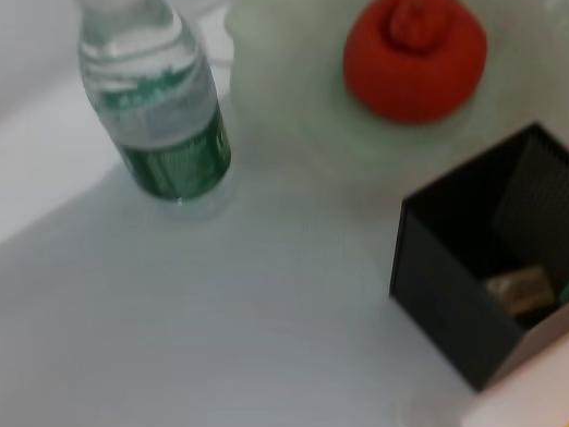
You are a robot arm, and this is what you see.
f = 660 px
camera-to-surface at (142, 133) distance	12.7 in
the surface at (242, 0) depth from viewpoint	16.4 in
nearer item, the surface at (382, 251) vs the surface at (568, 313)	the surface at (568, 313)
